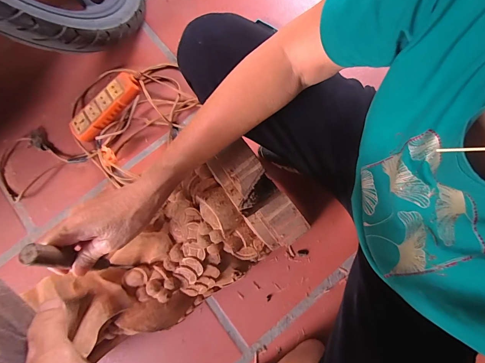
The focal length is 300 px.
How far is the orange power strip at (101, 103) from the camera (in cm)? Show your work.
Edge pixels: (75, 136), (135, 78)
Physical size ≈ 20.0 cm
Apparent size = sqrt((135 - 75)^2 + (136 - 78)^2) = 83 px
Depth = focal length * physical size / apparent size = 300 * 20.0 / 83 = 72.3 cm
